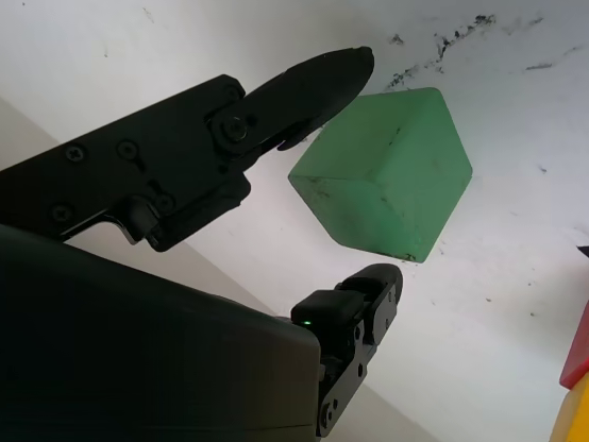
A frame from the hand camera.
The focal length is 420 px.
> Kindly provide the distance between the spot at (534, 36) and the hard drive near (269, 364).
Can't see any hard drive.
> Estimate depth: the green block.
14.2 cm.
